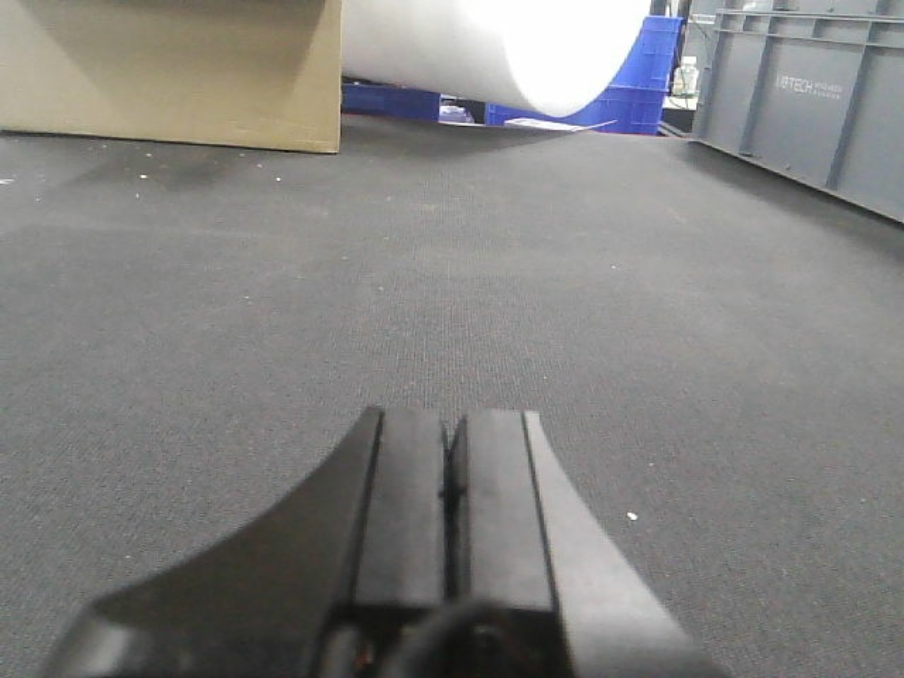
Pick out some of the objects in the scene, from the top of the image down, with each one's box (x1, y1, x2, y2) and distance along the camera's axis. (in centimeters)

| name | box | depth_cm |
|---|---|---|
| white cylindrical roll | [343, 0, 650, 116] | 107.2 |
| cardboard box | [0, 0, 342, 153] | 92.6 |
| gray plastic crate | [694, 0, 904, 222] | 95.2 |
| blue plastic crate | [610, 16, 684, 90] | 140.5 |
| blue plastic crate | [342, 83, 441, 121] | 129.4 |
| blue plastic crate | [486, 86, 667, 134] | 144.0 |

